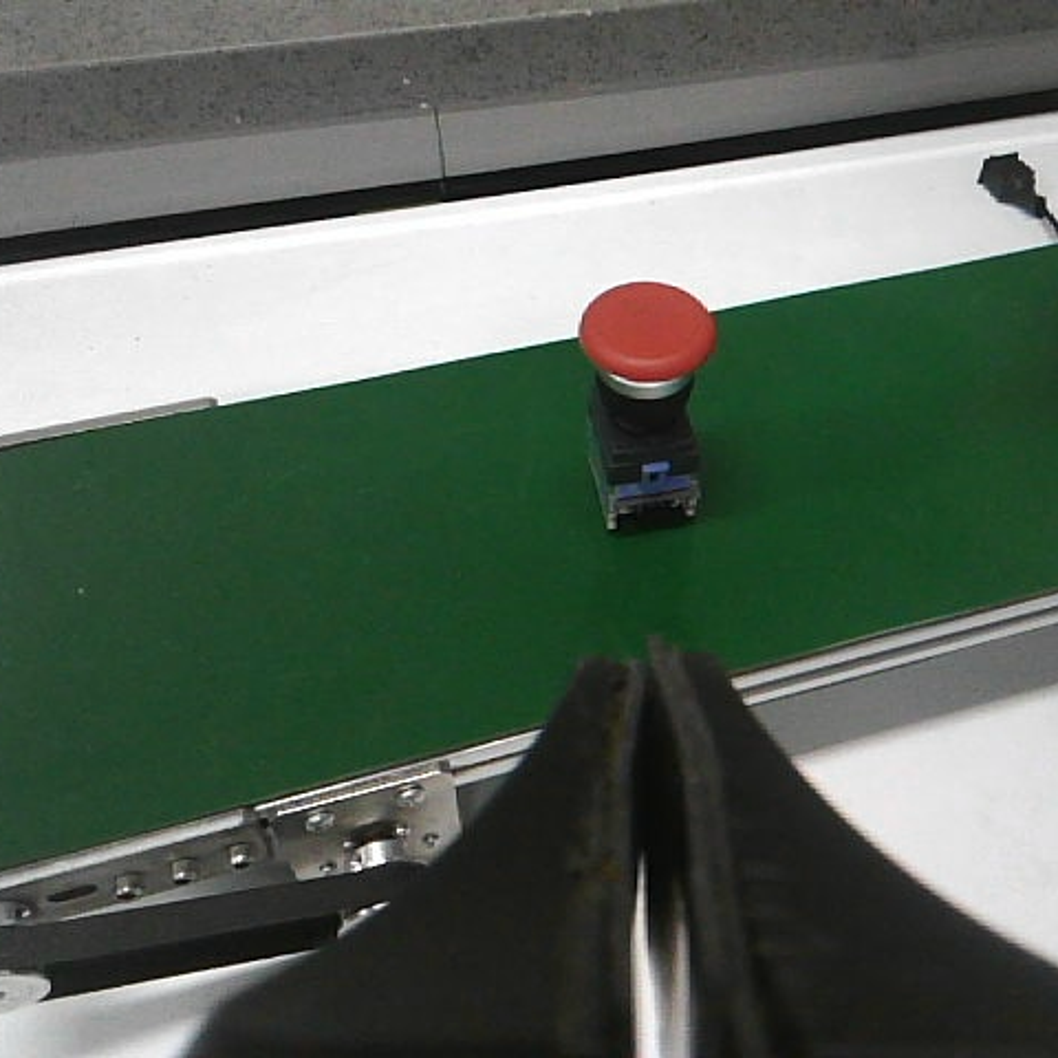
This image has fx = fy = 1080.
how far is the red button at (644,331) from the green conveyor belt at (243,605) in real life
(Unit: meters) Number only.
0.149
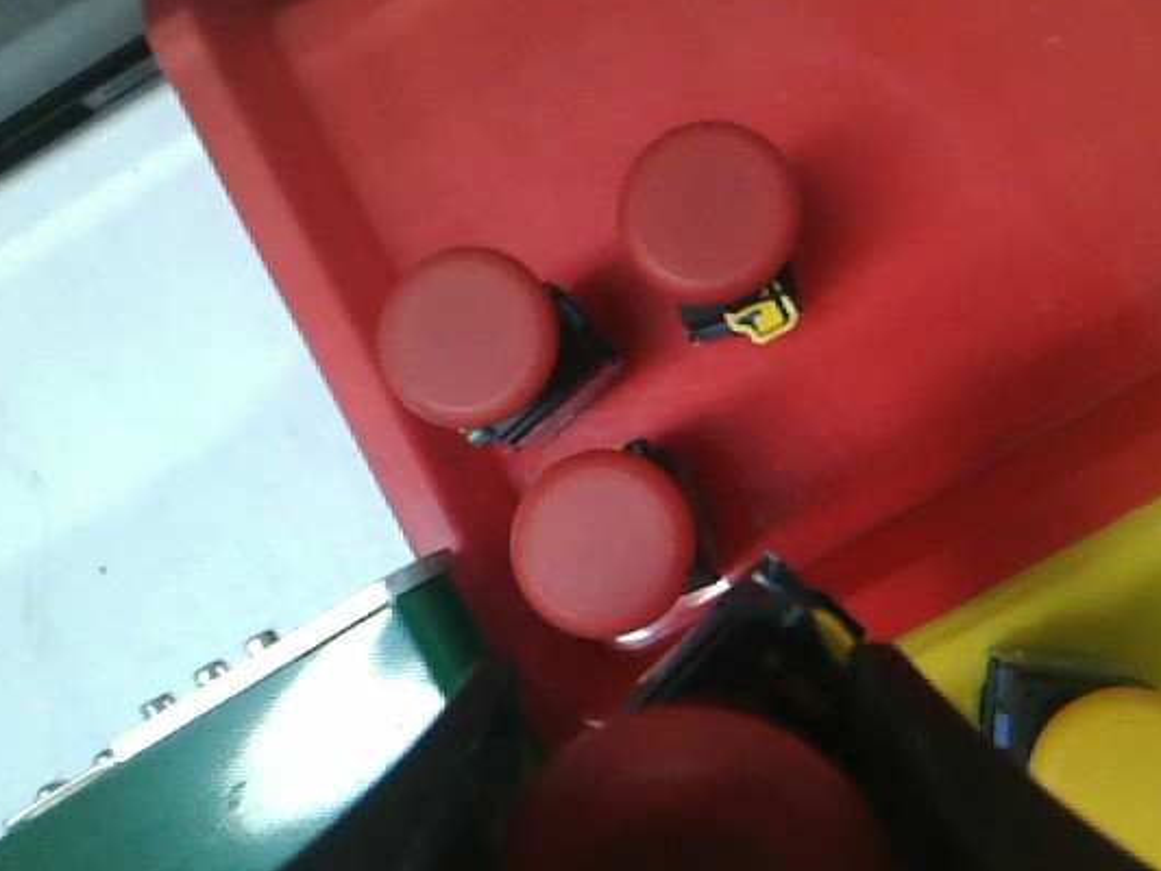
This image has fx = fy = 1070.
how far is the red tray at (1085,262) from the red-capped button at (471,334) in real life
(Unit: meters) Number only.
0.164
